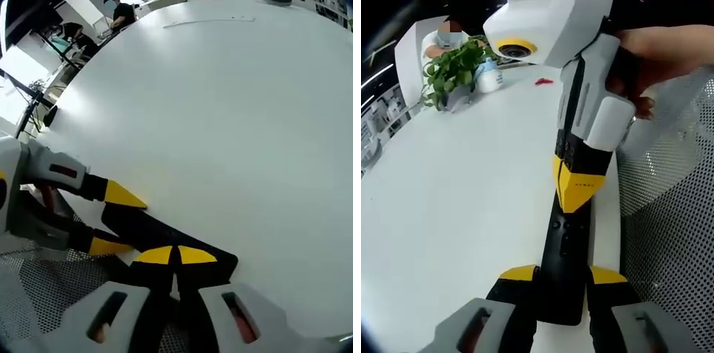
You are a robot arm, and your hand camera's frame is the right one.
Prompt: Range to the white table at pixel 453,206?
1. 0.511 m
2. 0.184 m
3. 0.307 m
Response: 2

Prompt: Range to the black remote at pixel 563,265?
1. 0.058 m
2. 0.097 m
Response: 2

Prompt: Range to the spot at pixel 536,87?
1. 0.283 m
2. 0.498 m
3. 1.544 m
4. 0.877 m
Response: 2

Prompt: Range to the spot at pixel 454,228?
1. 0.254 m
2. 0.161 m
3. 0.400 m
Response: 2

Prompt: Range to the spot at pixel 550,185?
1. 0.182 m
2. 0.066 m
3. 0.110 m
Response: 1

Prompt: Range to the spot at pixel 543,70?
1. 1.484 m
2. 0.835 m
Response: 2

